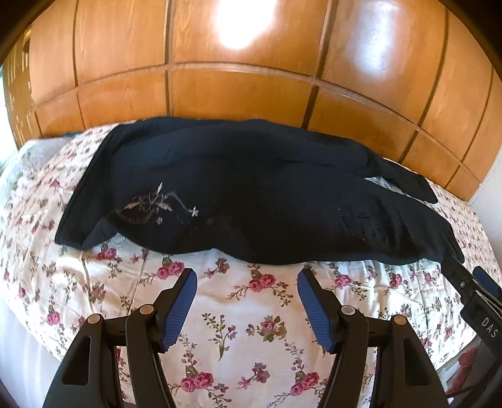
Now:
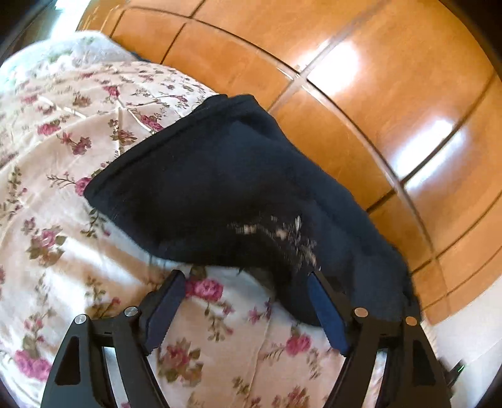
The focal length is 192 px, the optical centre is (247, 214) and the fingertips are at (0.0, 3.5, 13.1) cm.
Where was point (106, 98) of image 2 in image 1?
[54, 190]
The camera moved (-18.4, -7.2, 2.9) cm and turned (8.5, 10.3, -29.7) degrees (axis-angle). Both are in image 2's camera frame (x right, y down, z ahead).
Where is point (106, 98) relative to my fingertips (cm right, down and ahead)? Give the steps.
In image 1: (54, 190)
Lens distortion: too large to triangulate
Depth ≈ 14.8 cm
Right of the camera ≈ -16.6 cm
Down from the camera ≈ -13.7 cm
From the fingertips = (right, down, depth) - fingertips = (-16.6, -13.7, 14.8) - (0.0, 3.5, 13.1) = (-16.6, -17.2, 1.7) cm
Between the fingers? no
